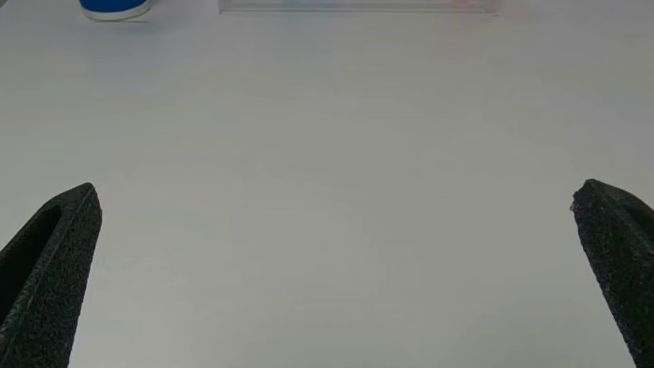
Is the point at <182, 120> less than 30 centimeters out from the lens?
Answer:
No.
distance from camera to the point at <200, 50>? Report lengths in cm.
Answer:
About 46.8 centimeters from the camera.
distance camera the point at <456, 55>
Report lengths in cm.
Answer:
The camera is 46.8 centimeters from the point at <456, 55>.
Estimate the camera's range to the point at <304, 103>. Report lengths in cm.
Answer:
The point at <304, 103> sits about 40.9 centimeters away.
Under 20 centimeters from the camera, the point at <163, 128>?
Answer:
No.
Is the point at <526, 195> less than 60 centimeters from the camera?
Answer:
Yes.
